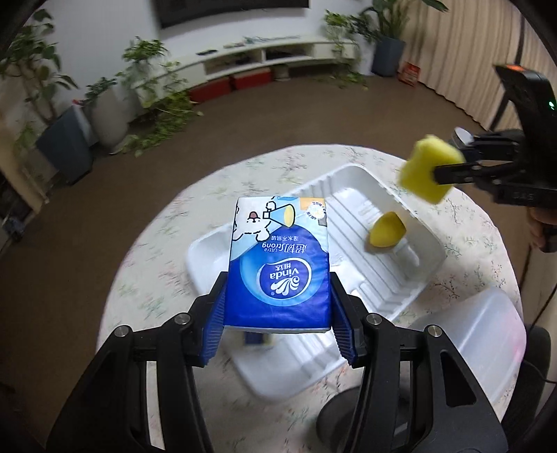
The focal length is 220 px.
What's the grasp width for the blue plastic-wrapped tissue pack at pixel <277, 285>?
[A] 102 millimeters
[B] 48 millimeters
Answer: [B]
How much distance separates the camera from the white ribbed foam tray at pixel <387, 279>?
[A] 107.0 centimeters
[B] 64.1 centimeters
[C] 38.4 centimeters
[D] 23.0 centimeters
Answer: [D]
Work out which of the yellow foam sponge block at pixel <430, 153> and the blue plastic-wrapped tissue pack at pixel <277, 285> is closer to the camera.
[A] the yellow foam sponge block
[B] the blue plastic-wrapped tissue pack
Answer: [B]
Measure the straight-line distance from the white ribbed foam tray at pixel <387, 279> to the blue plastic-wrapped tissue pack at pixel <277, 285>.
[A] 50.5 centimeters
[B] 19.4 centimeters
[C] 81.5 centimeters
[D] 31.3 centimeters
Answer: [B]
